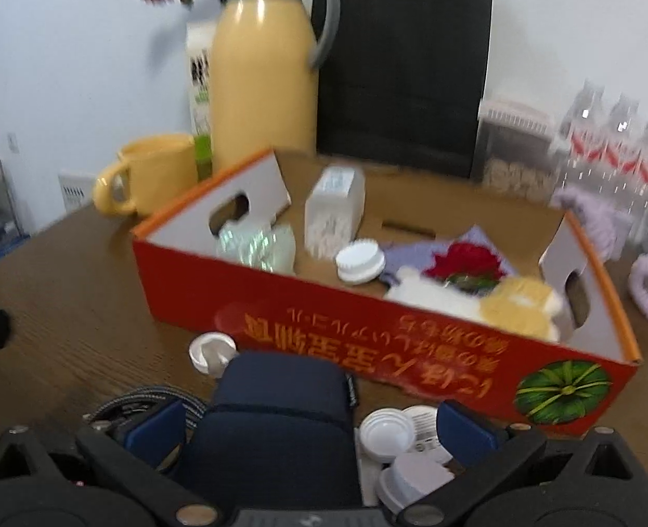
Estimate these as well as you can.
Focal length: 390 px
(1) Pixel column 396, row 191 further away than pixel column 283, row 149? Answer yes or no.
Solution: No.
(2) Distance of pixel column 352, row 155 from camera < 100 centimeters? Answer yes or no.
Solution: Yes.
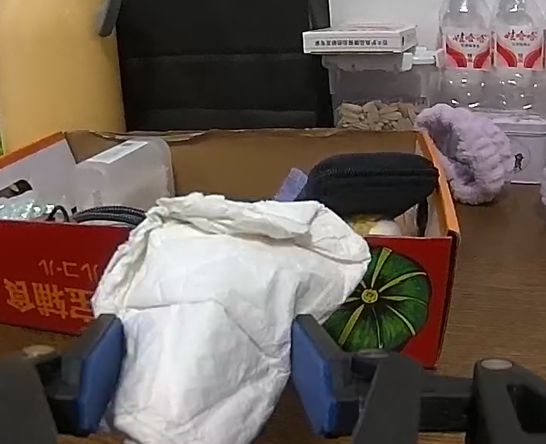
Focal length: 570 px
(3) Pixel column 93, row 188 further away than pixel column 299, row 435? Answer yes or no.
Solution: Yes.
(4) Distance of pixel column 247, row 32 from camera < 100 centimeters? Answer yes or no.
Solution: Yes.
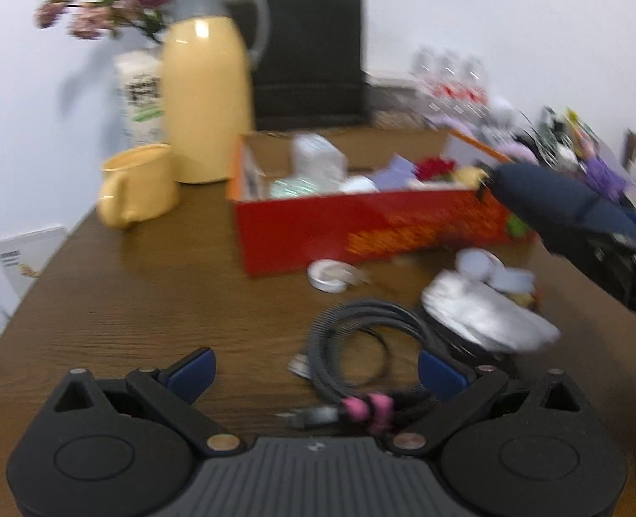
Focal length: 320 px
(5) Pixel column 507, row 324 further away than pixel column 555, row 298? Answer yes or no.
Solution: No.
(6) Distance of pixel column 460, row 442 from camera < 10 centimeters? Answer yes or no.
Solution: Yes.
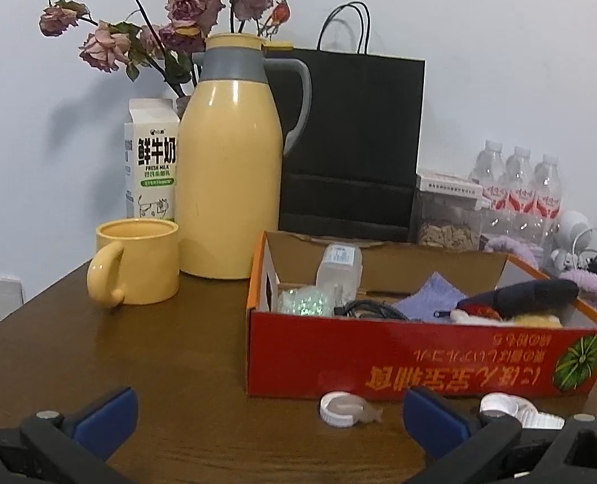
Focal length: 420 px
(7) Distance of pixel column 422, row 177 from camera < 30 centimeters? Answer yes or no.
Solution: No.
